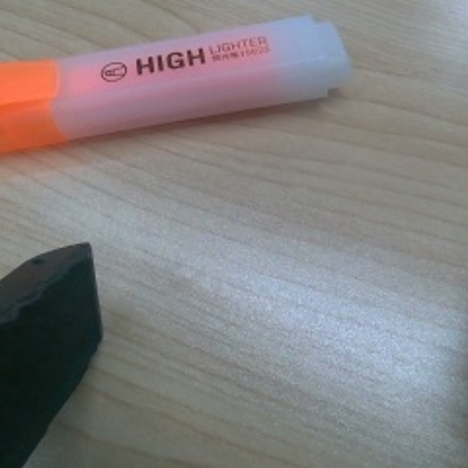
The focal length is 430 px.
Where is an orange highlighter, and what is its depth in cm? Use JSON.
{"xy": [119, 88], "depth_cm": 11.3}
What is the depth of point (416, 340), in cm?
9.7
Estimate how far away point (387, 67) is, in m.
0.13
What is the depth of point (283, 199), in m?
0.11
